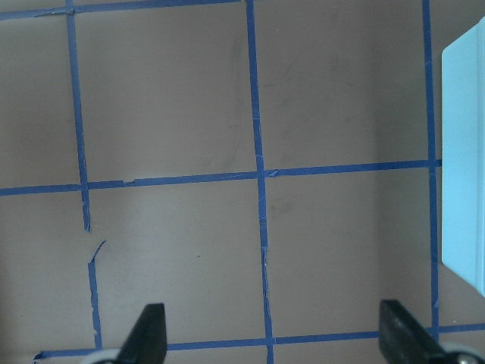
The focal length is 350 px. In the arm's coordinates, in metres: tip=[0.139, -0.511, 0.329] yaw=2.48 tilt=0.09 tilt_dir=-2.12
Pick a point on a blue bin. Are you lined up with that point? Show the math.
Blue bin: at (464, 151)
Spot straight below the gripper: (256, 221)
Gap right in the picture ≈ 0.254 m
Gap up in the picture ≈ 0.089 m
Picture right, in the arm's axes = (cos(yaw), sin(yaw)) = (cos(2.48), sin(2.48)) = (-0.789, 0.614)
Picture up, in the arm's axes = (-sin(yaw), cos(yaw)) = (-0.614, -0.789)
Move = gap right * picture right + gap up * picture up = 0.254 * (-0.789, 0.614) + 0.089 * (-0.614, -0.789) = (-0.255, 0.086) m
Target = tip + move = (0.139, -0.511) + (-0.255, 0.086) = (-0.116, -0.425) m
Distance to move = sqrt((-0.255)^2 + 0.086^2) = 0.269 m
Lined up (within 0.02 m)? 0.269 >= 0.02, so no
